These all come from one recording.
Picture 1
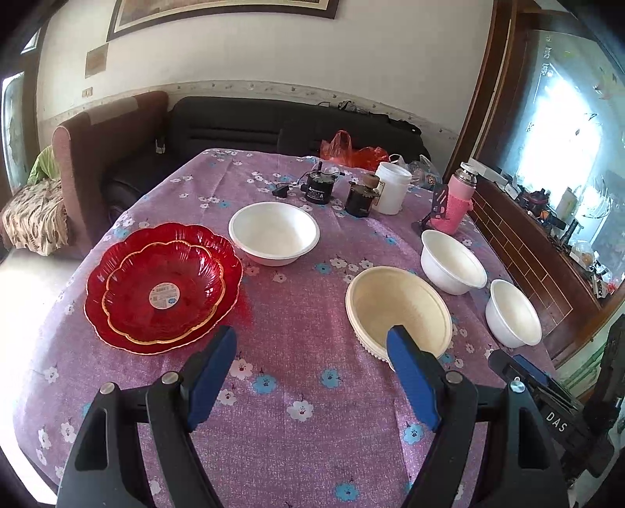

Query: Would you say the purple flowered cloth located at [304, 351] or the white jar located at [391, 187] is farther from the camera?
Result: white jar
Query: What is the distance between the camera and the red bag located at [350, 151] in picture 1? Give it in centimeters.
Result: 114.9
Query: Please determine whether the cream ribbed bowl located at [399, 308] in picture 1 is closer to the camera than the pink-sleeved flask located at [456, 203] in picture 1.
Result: Yes
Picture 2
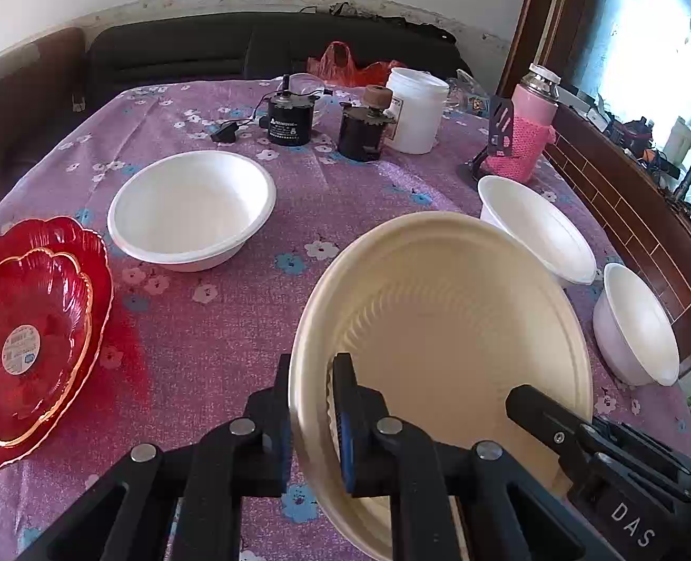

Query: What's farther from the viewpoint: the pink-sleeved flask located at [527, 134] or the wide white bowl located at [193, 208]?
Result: pink-sleeved flask
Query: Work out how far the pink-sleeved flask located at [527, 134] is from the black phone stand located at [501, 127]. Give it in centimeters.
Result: 5.3
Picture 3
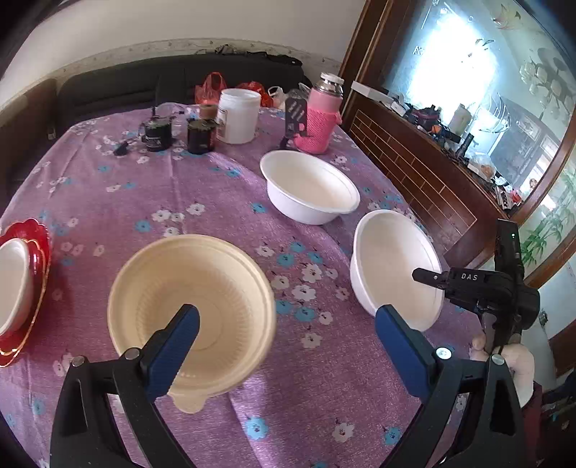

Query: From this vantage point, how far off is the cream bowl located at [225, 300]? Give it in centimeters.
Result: 22.0
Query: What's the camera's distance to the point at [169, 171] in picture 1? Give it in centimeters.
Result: 124.6
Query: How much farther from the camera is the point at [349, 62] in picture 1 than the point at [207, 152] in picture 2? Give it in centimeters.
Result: 98.6
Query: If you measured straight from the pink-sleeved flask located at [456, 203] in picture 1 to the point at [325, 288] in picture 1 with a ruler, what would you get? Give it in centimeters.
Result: 40.4
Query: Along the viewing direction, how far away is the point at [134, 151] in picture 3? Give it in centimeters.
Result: 34.3
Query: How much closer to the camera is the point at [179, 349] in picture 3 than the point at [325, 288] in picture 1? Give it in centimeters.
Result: 26.0
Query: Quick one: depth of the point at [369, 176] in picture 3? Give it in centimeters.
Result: 45.5
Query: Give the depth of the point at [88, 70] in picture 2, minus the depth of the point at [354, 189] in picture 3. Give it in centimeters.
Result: 57.7
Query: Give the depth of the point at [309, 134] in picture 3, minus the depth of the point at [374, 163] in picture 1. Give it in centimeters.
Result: -79.5
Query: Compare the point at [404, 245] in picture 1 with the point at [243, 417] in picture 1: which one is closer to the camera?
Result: point at [243, 417] in picture 1
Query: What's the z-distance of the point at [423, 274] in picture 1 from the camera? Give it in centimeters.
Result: 40.7
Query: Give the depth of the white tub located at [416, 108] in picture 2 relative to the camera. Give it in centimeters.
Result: 37.4
